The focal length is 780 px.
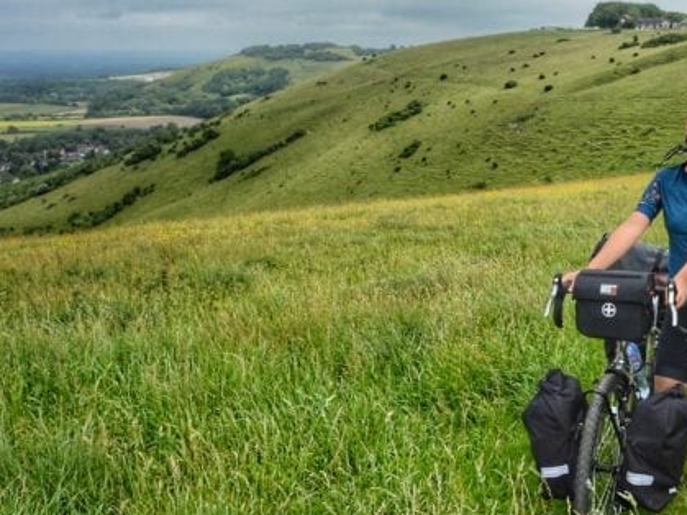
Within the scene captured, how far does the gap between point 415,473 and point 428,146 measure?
71.9 meters

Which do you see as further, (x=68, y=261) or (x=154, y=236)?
(x=154, y=236)

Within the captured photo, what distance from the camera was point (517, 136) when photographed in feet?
225

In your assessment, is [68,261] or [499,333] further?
[68,261]

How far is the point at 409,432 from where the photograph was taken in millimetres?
5536

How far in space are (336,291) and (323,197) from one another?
212ft

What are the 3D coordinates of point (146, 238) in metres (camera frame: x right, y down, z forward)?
(-4.20, -0.51, 18.66)

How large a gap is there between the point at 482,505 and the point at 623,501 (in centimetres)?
81

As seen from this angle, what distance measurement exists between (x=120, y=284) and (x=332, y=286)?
117 inches

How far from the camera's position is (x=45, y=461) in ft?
18.0

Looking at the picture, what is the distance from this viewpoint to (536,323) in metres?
7.42

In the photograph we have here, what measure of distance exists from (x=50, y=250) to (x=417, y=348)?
443 inches

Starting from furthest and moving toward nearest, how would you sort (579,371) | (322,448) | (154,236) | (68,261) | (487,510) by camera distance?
(154,236), (68,261), (579,371), (322,448), (487,510)

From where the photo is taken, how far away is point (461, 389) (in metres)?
6.27

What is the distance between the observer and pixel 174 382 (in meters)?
6.53

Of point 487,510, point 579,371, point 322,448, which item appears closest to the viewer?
point 487,510

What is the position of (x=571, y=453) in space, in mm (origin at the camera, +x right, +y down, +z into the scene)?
(1280, 1087, 4326)

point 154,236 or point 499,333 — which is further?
point 154,236

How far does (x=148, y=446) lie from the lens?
5766 mm

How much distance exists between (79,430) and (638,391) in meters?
3.78

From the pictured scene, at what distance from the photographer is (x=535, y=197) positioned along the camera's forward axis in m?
23.7

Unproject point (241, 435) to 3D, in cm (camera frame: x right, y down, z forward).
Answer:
(-62, 116, 562)

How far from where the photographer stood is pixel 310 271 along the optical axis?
477 inches
